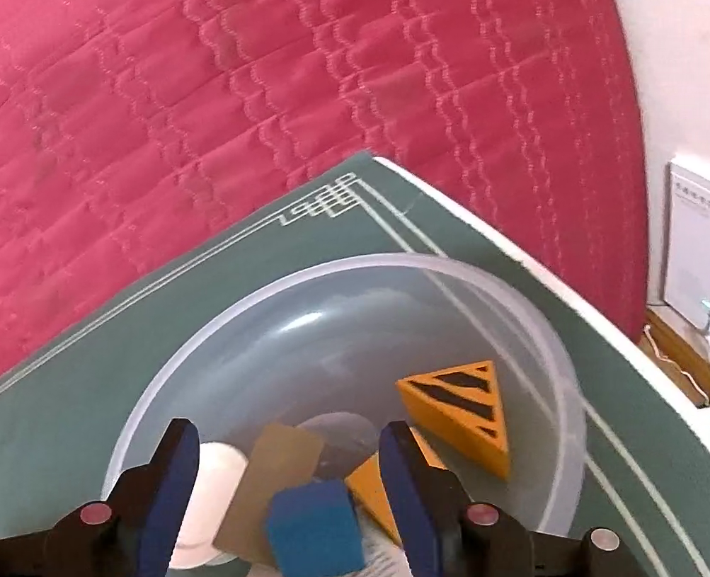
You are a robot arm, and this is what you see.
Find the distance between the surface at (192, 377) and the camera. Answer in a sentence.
The distance from the camera to the surface at (192, 377) is 23.8 cm.
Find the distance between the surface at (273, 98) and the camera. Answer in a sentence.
The distance from the camera to the surface at (273, 98) is 41.9 cm.
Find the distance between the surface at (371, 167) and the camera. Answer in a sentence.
The distance from the camera to the surface at (371, 167) is 41.7 cm.
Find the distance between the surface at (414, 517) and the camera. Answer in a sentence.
The distance from the camera to the surface at (414, 517) is 8.3 cm.
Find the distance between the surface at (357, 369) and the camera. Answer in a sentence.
The distance from the camera to the surface at (357, 369) is 23.2 cm.
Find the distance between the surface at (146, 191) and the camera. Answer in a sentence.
The distance from the camera to the surface at (146, 191) is 41.7 cm.
